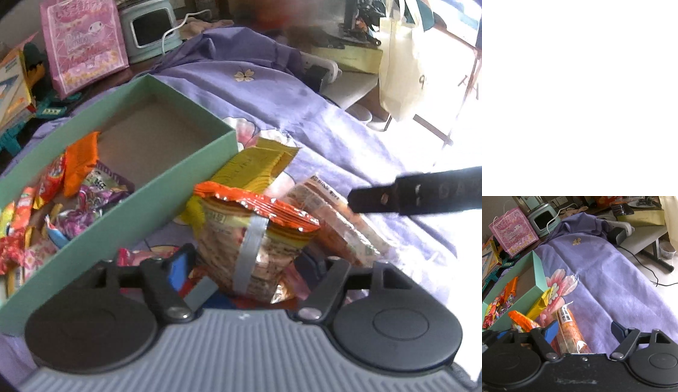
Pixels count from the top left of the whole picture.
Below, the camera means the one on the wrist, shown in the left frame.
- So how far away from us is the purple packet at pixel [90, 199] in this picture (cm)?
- Roughly 19.8 cm.
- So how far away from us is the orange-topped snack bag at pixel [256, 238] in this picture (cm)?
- Roughly 12.7 cm.
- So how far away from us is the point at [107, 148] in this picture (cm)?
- Roughly 28.8 cm.
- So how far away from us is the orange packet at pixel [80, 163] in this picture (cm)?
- Roughly 24.1 cm.
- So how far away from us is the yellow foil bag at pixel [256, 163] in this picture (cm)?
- Roughly 18.6 cm.
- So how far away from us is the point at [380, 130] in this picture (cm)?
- Roughly 97.1 cm.
